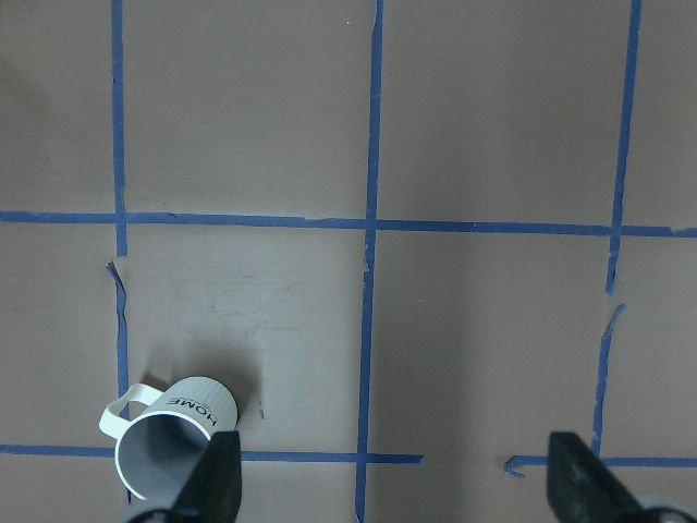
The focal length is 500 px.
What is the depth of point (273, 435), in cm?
51.5
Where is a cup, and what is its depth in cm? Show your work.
Location: (160, 446)
Edge pixels: (119, 476), (205, 377)
Apparent size = sqrt((205 - 119)^2 + (476 - 377)^2) = 131 px
Physical size ≈ 11.3 cm
Depth = focal length * physical size / apparent size = 500 * 11.3 / 131 = 43.1 cm
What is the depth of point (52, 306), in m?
0.495
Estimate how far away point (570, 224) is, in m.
0.493
